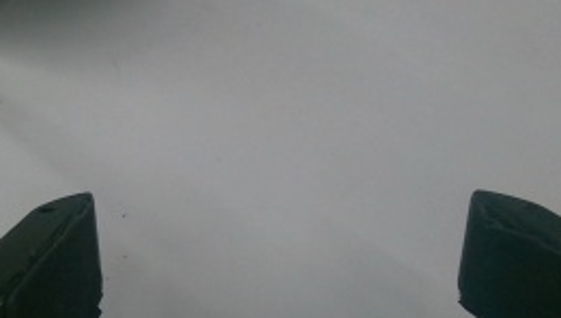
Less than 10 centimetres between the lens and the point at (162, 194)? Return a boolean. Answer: False
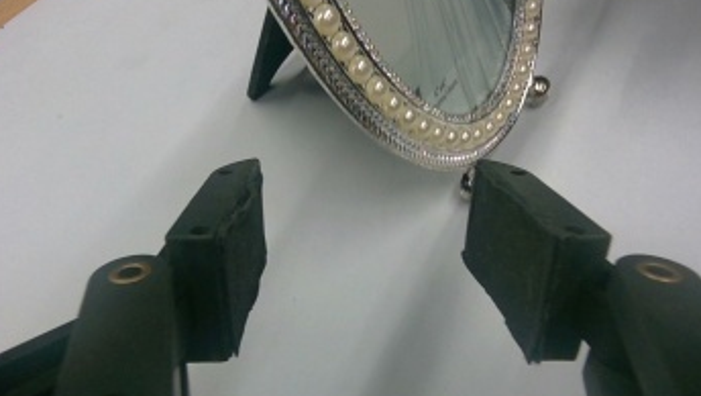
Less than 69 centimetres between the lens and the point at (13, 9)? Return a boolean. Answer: True
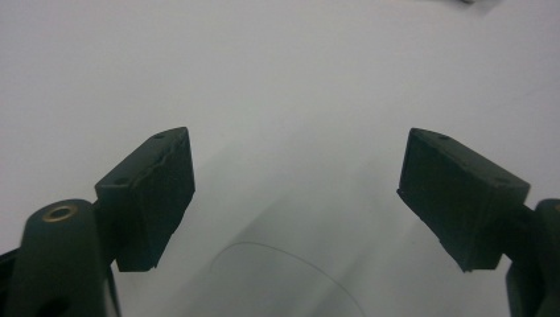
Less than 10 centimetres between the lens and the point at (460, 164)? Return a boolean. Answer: True
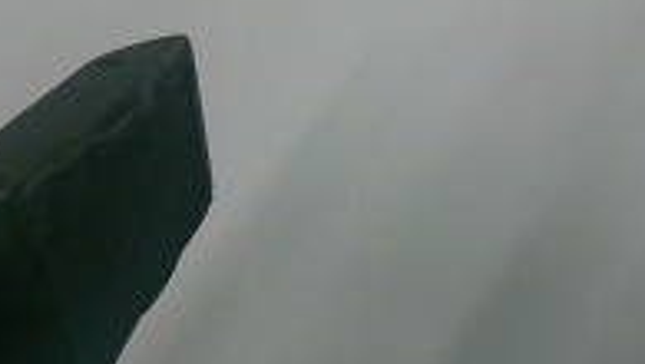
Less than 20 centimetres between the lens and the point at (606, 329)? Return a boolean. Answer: True
